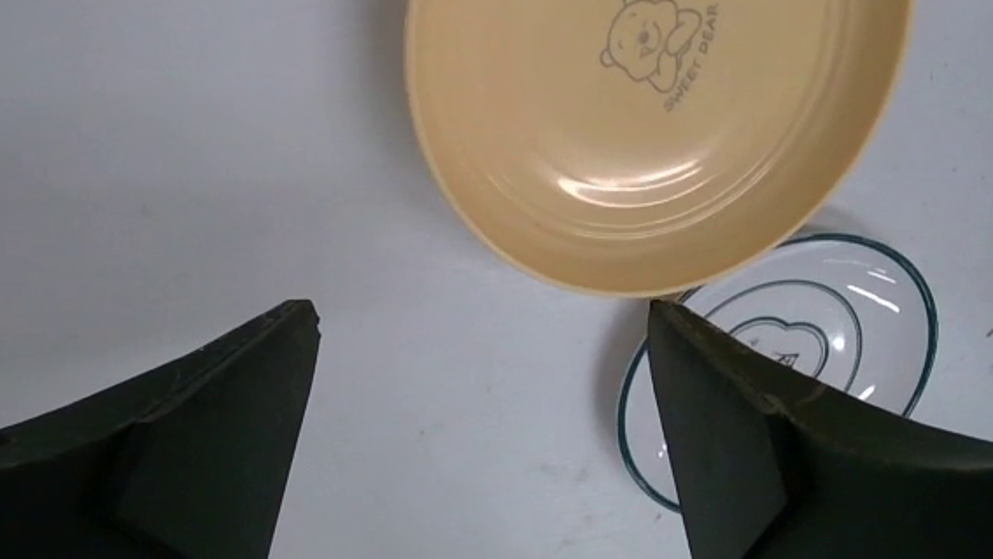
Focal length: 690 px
Operator: Say whether the arm needs to shift left or right to align with the yellow plate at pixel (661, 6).
Robot: Right
